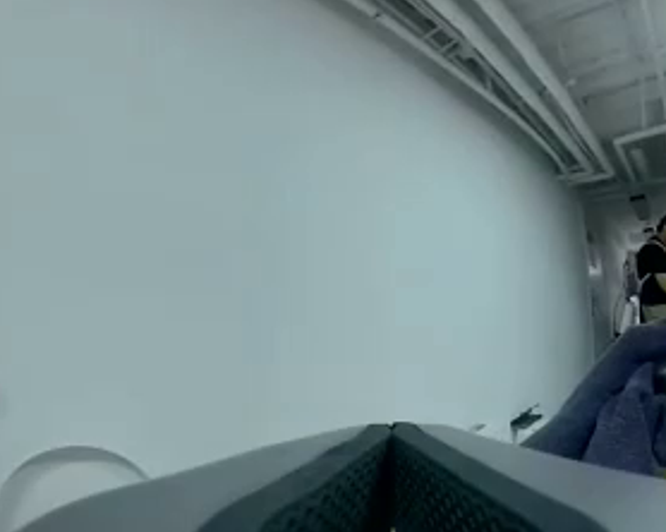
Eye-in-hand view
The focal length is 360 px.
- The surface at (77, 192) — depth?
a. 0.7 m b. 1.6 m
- a
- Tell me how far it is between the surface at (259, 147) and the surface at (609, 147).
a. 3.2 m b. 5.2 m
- a
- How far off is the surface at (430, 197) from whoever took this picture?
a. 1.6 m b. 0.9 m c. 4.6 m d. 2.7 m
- a
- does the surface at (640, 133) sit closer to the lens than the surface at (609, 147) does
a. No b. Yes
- b
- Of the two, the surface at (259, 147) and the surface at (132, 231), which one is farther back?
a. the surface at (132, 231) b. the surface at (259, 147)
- b
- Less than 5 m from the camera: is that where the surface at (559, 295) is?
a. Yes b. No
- a
